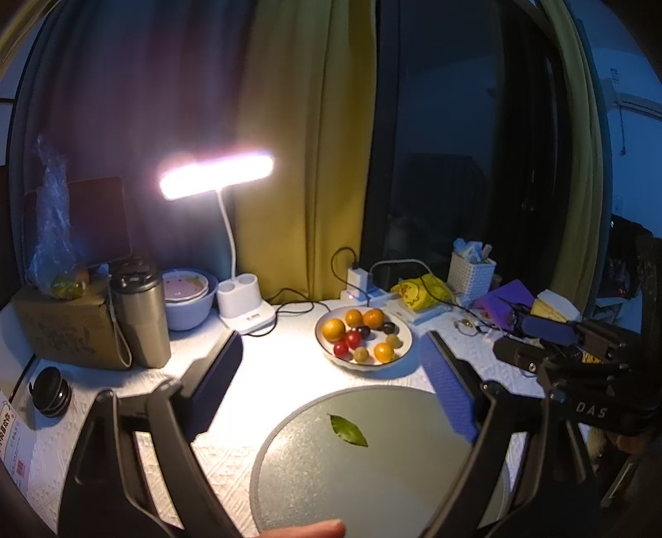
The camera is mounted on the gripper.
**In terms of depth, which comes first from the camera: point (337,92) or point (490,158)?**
point (337,92)

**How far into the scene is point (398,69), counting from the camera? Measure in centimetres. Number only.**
48.4

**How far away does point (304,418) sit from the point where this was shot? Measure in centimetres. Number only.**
29.3

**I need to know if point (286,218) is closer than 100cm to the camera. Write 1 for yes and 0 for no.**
1

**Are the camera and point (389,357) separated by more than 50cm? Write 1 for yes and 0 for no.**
0

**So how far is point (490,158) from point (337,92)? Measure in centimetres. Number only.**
72.2

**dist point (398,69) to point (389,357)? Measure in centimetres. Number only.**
66.5

